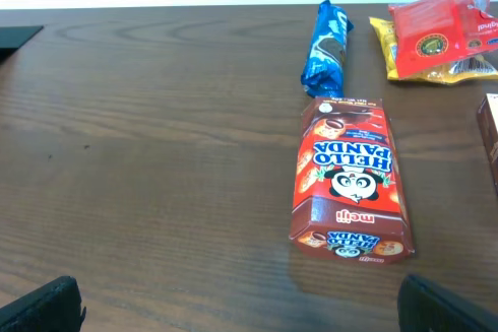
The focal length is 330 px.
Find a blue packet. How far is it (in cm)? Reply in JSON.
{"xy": [325, 61], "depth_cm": 34.0}
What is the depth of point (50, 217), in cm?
28.6
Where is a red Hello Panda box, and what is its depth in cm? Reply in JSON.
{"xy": [350, 183], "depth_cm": 22.8}
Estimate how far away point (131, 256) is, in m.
0.254
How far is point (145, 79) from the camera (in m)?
0.423
